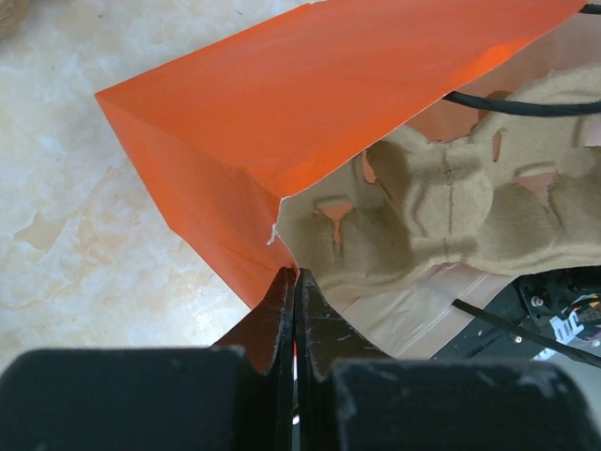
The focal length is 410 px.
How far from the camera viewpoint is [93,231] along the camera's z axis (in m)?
0.36

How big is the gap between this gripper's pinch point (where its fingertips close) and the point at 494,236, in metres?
0.11

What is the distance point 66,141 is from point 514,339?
0.54 m

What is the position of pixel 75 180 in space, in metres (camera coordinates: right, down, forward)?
(-0.201, -0.040, 0.358)

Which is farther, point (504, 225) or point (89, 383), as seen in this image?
point (504, 225)

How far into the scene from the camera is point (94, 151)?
363mm

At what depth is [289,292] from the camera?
11.7 centimetres

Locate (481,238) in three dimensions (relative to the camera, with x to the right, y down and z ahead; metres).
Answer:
(0.086, 0.006, 0.193)

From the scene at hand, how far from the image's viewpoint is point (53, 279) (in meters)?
0.35

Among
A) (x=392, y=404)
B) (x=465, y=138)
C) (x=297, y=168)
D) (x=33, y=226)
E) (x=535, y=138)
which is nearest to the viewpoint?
(x=392, y=404)

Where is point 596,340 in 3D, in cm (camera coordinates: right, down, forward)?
(40.5, 15.7, 55.3)

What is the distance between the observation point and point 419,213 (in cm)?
17.8

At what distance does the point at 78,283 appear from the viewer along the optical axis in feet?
1.18

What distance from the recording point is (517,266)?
197mm

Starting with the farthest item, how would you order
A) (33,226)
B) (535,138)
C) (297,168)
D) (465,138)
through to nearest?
(33,226) > (535,138) > (465,138) > (297,168)

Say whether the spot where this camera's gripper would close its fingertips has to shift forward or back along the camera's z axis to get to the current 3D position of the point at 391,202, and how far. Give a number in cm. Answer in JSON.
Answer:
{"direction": "forward", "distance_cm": 4.2}

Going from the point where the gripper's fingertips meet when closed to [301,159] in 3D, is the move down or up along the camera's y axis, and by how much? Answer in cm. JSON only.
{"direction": "up", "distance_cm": 4.0}

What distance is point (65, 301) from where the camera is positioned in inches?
14.00

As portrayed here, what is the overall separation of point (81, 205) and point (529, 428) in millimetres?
395

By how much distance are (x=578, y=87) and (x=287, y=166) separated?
113mm

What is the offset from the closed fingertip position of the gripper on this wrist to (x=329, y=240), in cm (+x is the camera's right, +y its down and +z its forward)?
(1.7, -1.2, 6.6)

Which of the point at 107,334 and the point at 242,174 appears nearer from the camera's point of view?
the point at 242,174

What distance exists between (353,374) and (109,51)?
41.7 cm

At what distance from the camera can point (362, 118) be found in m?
0.14

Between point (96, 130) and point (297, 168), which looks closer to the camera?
point (297, 168)

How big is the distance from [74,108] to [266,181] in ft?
1.04

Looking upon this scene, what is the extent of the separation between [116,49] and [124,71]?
0.84 inches
